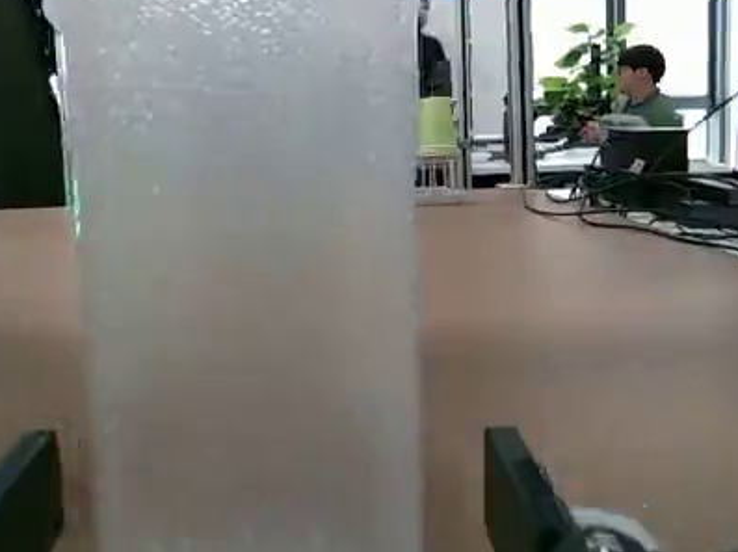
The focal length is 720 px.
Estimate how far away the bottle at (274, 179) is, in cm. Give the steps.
Physical span ≈ 5.5 cm
Edges: (74, 182), (412, 178)
Span in the image = √((412 - 74)² + (182 - 178)²) = 338 px
Distance from the camera = focal length × physical span / span in the image = 720 × 5.5 / 338 = 11.7 cm
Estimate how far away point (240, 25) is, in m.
0.107
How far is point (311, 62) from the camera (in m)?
0.109
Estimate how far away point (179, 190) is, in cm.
10.9
